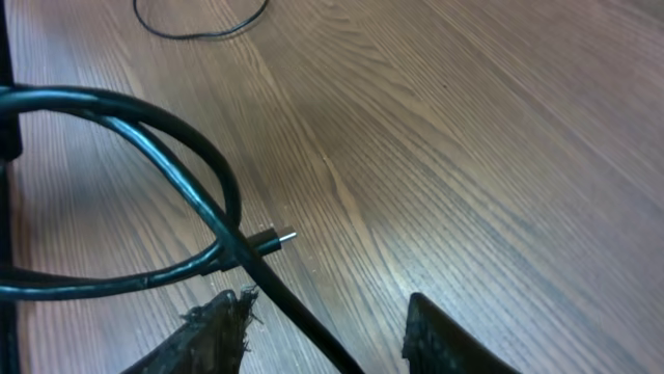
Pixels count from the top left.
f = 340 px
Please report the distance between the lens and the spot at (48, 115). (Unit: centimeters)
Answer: 46.9 centimeters
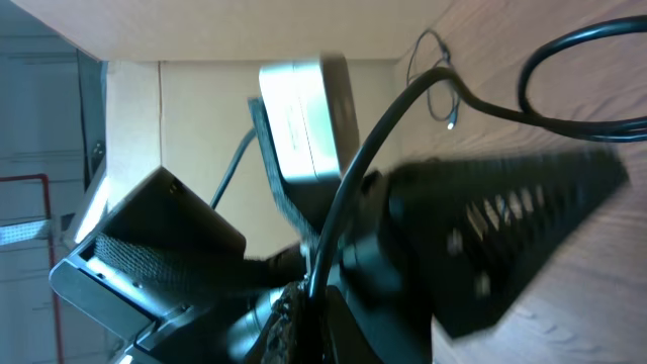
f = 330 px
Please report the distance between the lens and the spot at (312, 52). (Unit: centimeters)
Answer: 79.7 centimeters
